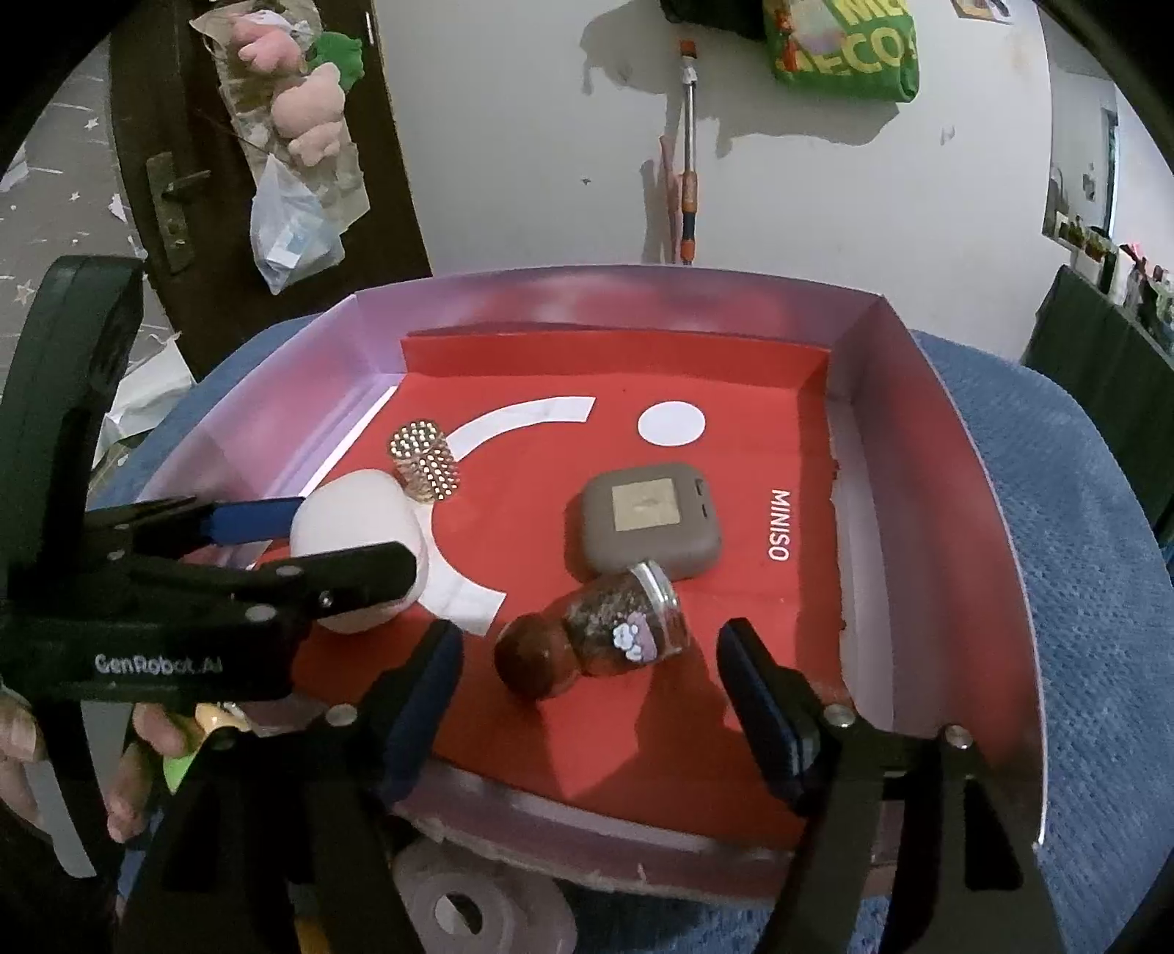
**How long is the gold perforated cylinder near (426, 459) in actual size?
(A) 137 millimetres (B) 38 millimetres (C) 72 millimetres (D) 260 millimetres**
(B) 38 millimetres

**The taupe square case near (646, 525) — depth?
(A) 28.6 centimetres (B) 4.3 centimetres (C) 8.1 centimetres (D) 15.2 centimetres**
(D) 15.2 centimetres

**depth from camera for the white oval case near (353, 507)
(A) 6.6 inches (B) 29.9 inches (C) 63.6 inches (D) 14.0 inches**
(A) 6.6 inches

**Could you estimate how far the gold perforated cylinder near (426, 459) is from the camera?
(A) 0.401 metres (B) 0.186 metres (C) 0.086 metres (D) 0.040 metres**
(B) 0.186 metres

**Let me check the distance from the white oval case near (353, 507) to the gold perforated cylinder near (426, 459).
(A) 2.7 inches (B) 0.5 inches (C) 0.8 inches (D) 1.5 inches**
(D) 1.5 inches

